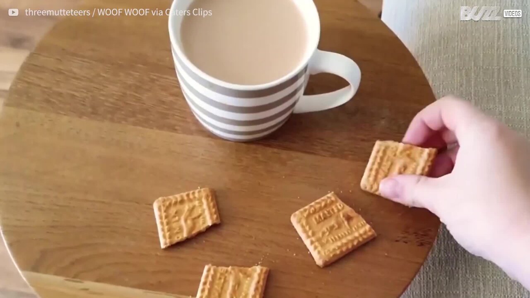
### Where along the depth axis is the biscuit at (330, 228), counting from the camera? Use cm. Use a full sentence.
Seen from the camera, the biscuit at (330, 228) lies at a depth of 57.7cm.

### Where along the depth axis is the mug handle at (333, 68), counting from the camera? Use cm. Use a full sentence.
Seen from the camera, the mug handle at (333, 68) lies at a depth of 56.5cm.

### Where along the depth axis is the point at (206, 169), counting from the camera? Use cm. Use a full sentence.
Seen from the camera, the point at (206, 169) lies at a depth of 59.8cm.

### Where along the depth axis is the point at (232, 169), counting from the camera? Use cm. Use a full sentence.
Seen from the camera, the point at (232, 169) lies at a depth of 59.9cm.

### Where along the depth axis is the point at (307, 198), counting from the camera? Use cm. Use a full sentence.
Seen from the camera, the point at (307, 198) lies at a depth of 59.1cm.

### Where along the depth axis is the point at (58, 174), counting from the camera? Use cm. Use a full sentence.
Seen from the camera, the point at (58, 174) lies at a depth of 58.9cm.

